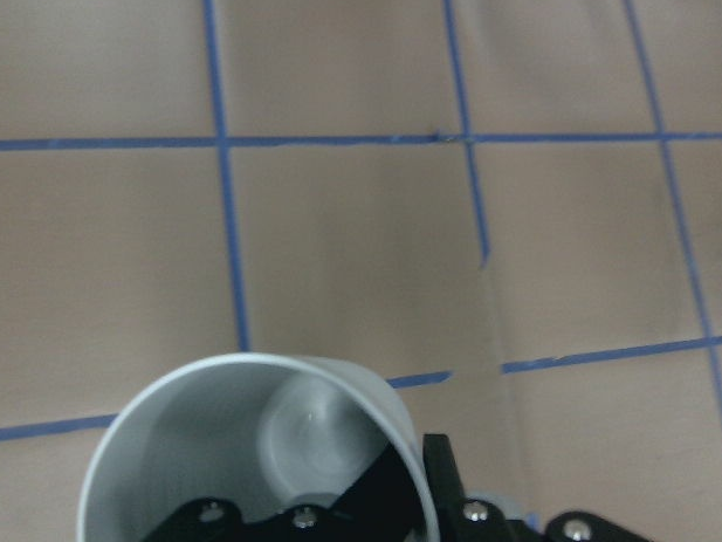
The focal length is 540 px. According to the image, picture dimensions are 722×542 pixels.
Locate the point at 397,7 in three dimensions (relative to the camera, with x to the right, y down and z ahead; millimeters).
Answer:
(38, -273, 562)

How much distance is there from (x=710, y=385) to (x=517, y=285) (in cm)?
24.7

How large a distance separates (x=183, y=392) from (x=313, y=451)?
77mm

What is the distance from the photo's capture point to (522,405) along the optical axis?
20.77 inches

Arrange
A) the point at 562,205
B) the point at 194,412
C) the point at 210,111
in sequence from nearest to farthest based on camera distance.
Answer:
1. the point at 194,412
2. the point at 210,111
3. the point at 562,205

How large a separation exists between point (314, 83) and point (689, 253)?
1.472ft

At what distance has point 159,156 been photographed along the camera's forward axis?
48.7cm

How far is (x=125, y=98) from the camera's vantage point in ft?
1.60

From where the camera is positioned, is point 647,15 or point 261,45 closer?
point 261,45

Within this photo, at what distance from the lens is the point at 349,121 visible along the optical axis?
0.53m

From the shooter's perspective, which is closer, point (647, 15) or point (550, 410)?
point (550, 410)

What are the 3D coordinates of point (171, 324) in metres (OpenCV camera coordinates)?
(-0.163, 0.046, 0.469)

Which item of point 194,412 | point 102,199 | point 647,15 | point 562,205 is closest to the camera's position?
point 194,412

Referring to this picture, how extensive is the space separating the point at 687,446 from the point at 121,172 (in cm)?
61.8

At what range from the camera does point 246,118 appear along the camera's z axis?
509mm

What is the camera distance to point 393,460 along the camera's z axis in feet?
0.46

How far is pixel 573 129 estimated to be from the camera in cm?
59.1

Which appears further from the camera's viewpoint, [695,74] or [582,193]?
[695,74]

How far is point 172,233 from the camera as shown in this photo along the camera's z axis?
48.0 centimetres

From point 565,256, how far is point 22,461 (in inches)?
20.70

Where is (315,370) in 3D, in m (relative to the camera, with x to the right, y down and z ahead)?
(-0.013, 0.028, 0.153)

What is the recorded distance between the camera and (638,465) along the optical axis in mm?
545

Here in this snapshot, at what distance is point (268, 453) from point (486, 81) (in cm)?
48.6
